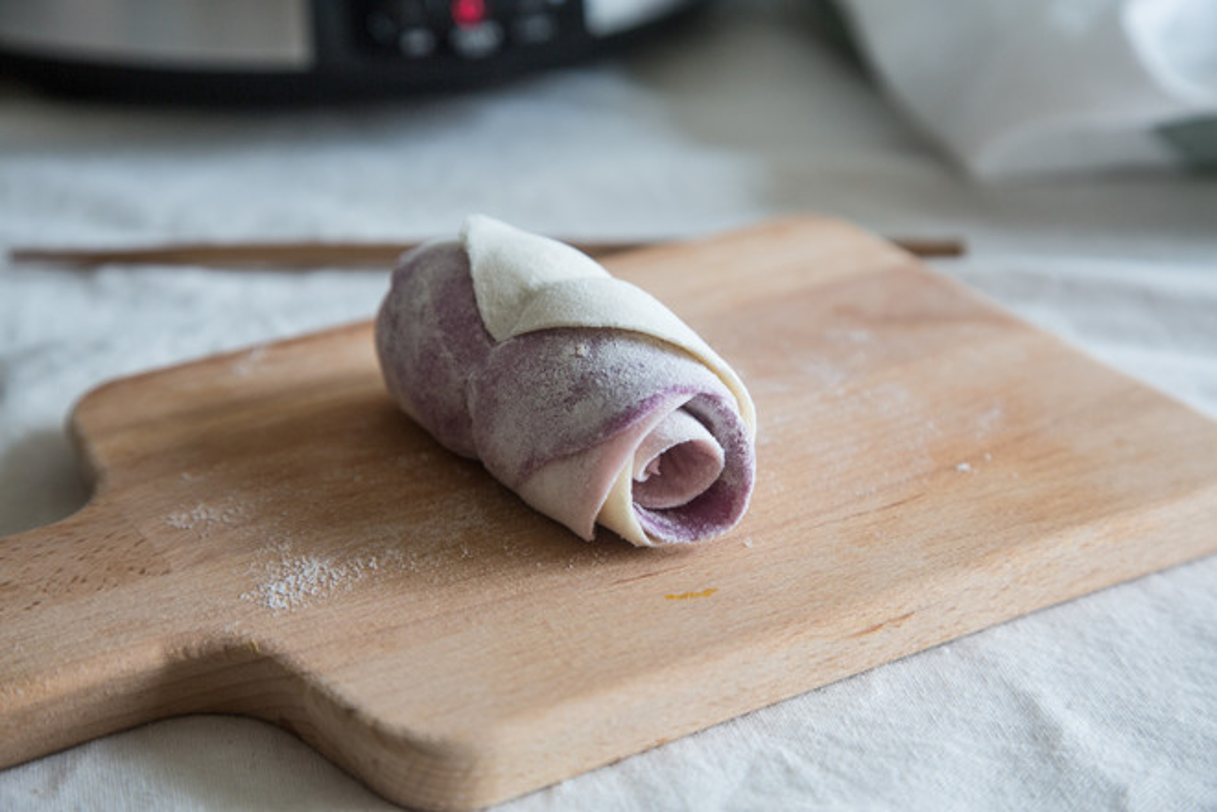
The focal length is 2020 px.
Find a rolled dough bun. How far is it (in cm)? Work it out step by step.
Location: (568, 386)
Edges: (395, 272), (745, 504)
Size in the image = √((745 - 395)² + (504 - 272)²) = 420 px
Physical size ≈ 7.8 cm
Depth = focal length × physical size / size in the image = 2020 × 7.8 / 420 = 37.5 cm
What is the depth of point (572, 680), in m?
0.340
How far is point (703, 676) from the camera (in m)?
0.344
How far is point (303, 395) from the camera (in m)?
0.427
